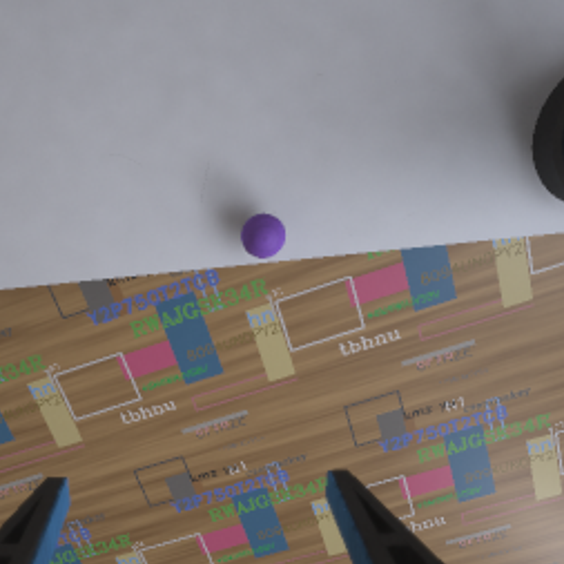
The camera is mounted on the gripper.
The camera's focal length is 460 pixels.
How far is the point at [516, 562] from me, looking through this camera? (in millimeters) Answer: 403 mm
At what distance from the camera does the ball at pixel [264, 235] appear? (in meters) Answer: 0.28 m
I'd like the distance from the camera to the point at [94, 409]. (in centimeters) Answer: 31 cm
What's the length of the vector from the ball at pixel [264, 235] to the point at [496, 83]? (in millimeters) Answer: 163 mm
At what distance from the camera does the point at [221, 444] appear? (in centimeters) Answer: 33 cm
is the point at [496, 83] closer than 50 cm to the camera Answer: yes
